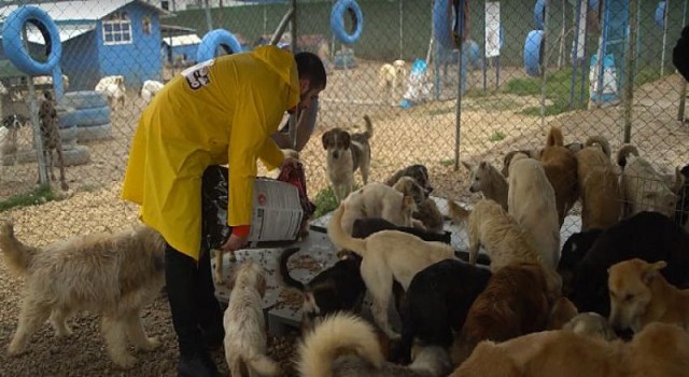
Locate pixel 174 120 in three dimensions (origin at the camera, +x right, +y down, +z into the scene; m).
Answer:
(-0.95, -0.38, 3.57)

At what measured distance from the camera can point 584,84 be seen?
46.2 feet

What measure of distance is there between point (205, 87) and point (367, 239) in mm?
1552

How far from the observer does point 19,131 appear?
37.1 ft

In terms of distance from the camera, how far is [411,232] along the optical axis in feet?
16.5

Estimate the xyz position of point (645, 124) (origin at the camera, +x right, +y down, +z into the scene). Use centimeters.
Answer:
(556, -118, 1180)

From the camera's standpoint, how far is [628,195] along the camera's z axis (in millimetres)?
5477

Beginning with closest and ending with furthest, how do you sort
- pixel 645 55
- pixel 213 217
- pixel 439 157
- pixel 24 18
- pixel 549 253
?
pixel 213 217
pixel 549 253
pixel 24 18
pixel 439 157
pixel 645 55

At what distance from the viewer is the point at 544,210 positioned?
16.1 feet

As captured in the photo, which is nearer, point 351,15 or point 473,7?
point 351,15

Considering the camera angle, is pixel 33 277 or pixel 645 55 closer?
pixel 33 277

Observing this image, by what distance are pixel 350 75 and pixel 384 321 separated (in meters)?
18.8

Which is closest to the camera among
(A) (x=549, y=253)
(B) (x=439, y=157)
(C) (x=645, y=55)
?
(A) (x=549, y=253)

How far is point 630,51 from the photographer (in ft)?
23.6

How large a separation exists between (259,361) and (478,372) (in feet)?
4.25

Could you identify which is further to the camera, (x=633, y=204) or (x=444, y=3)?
(x=444, y=3)

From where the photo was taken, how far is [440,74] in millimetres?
18781

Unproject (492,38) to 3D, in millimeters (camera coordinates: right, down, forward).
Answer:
(3784, -3839, 16312)

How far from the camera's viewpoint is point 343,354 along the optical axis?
10.3ft

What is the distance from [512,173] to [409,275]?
1.55 metres

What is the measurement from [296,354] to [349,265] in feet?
2.44

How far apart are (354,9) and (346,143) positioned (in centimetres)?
374

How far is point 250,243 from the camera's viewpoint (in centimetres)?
429
